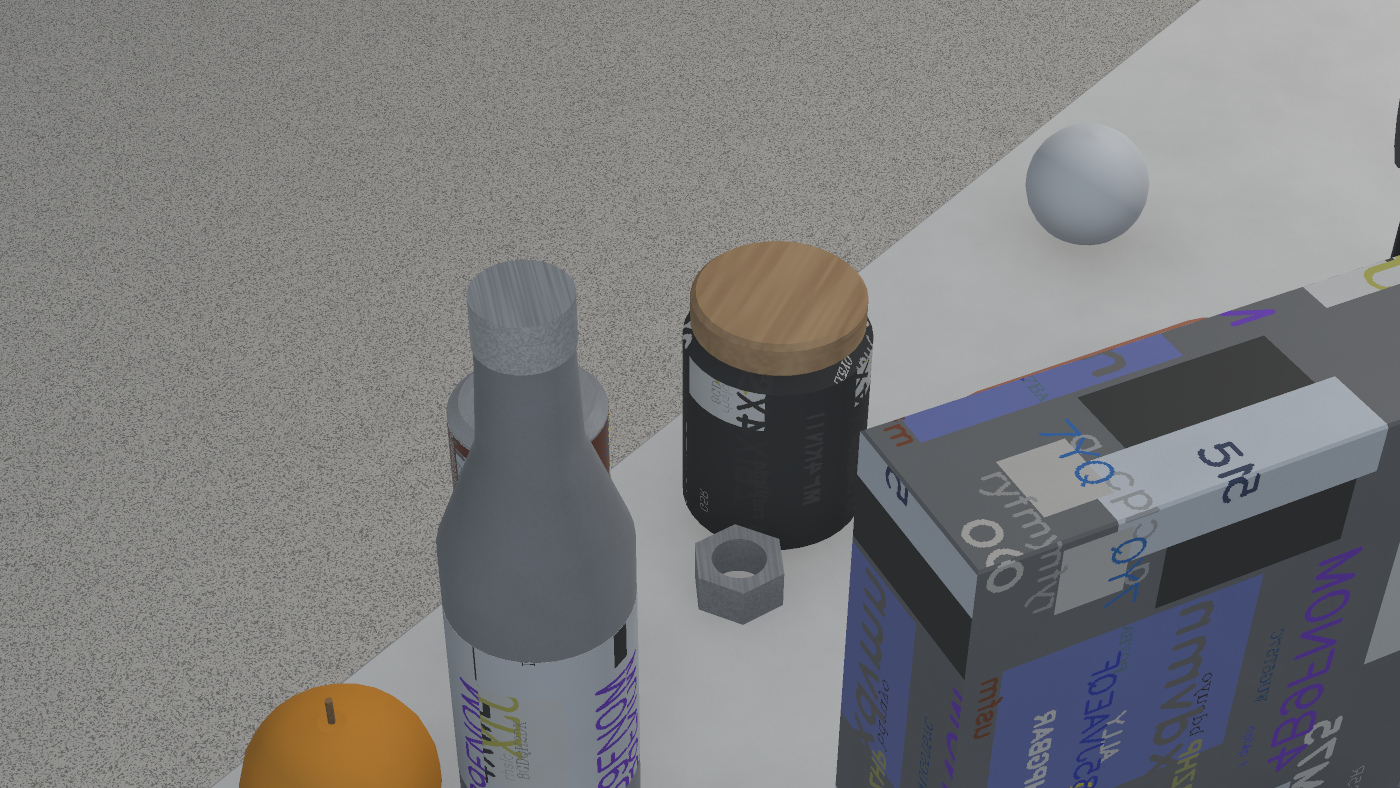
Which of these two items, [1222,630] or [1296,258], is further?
[1296,258]

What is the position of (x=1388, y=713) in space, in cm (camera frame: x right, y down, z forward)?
(21.0, 9.7, 67.3)

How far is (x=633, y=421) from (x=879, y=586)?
1243 millimetres

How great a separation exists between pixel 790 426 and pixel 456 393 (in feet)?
0.465

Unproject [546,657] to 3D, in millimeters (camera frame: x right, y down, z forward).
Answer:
(-46, 78, 655)

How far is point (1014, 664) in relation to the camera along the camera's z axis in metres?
0.567

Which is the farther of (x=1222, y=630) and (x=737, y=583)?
(x=737, y=583)

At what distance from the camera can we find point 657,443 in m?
0.903

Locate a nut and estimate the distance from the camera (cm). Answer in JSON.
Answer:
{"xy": [739, 557], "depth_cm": 84.3}

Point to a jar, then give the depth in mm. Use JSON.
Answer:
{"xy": [775, 391], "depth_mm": 797}

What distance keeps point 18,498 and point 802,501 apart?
109.4 cm

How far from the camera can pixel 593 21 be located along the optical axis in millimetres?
2317

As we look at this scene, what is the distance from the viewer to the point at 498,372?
60.5 centimetres

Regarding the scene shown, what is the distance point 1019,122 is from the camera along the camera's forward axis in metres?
2.176

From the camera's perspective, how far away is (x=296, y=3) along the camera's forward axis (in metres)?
2.342

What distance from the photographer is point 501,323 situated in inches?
23.36

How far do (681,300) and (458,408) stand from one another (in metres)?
1.247

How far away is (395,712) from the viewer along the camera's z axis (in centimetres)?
72.0

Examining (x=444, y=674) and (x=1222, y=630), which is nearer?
(x=1222, y=630)
